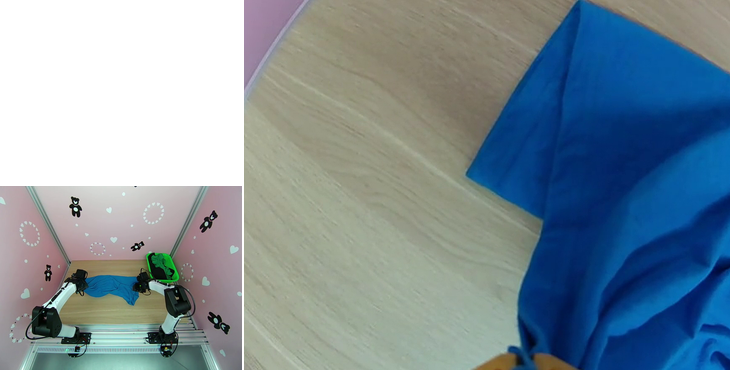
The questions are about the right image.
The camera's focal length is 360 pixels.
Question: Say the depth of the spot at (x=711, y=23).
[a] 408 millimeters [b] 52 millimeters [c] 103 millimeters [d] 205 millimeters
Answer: d

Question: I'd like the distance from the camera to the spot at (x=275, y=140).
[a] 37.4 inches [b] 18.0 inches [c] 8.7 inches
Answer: c

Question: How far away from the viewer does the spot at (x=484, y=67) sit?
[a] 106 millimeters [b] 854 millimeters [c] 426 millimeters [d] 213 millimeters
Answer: d

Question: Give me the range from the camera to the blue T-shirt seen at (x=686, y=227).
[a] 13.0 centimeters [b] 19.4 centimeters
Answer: b

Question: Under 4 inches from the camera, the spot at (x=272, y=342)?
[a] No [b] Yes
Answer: a

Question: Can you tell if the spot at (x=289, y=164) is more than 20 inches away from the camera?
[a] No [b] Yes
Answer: a

